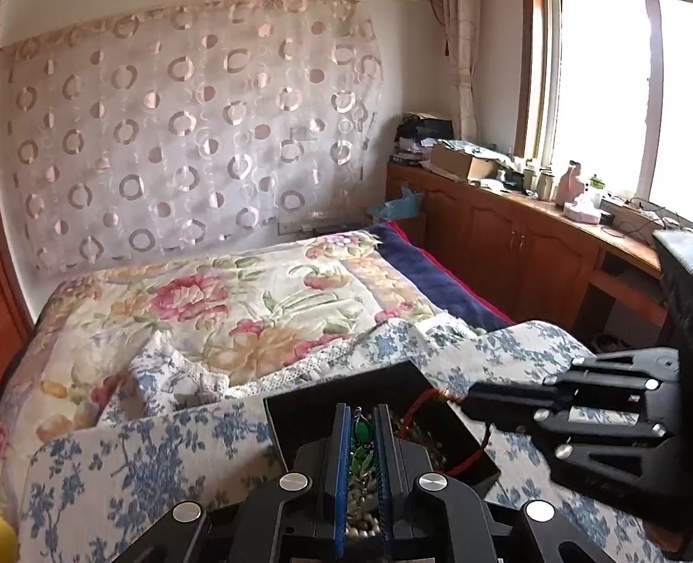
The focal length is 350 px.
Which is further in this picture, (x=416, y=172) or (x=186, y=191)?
(x=416, y=172)

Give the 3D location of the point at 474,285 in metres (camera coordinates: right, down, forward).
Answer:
(0.668, 0.008, 1.720)

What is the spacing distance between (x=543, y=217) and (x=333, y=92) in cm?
138.1

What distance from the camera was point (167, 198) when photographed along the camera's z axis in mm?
1744

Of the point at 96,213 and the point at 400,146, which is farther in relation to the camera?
the point at 400,146

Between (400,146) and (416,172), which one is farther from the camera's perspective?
(400,146)

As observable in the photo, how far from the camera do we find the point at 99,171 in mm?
1487

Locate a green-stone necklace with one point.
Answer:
(363, 436)

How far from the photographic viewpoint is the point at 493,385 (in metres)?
0.18

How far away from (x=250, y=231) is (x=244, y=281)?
1.00 metres

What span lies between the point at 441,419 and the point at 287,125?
1974mm

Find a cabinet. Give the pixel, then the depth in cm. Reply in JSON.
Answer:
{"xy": [520, 250], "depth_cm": 141.9}

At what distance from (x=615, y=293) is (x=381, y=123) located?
170.4 centimetres

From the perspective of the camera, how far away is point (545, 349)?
38.5cm

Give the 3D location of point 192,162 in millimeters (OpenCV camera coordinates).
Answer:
(-860, -694, 1734)

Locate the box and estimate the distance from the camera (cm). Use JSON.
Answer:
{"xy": [287, 430], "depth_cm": 25.2}

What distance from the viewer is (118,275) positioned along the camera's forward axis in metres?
1.13

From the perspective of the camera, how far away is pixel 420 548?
0.191 ft

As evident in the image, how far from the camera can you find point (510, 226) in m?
1.45

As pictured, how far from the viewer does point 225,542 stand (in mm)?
57
